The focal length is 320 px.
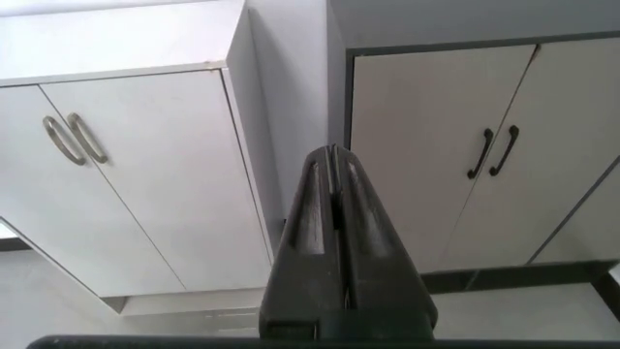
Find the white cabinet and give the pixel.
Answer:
(145, 166)

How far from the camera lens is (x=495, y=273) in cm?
102.3

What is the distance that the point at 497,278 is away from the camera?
3.419ft

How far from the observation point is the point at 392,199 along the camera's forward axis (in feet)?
2.390
